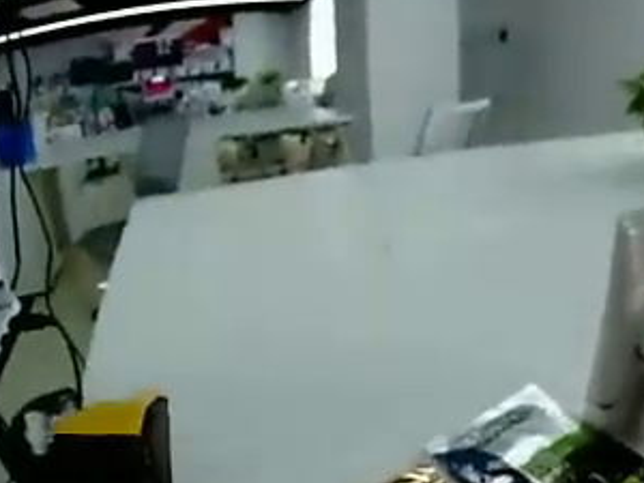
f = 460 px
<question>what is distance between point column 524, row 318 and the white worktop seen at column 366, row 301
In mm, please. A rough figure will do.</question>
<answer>roughly 191 mm</answer>
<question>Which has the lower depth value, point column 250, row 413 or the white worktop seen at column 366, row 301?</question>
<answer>Closer: point column 250, row 413</answer>
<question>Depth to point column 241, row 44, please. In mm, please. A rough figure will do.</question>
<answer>Approximately 5339 mm.</answer>
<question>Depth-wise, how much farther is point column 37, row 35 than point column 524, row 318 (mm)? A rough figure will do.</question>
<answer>by 4062 mm</answer>
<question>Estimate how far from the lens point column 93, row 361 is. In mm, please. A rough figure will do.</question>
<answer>Point column 93, row 361 sits about 468 mm away.</answer>
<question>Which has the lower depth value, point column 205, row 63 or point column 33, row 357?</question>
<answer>That's point column 33, row 357.</answer>
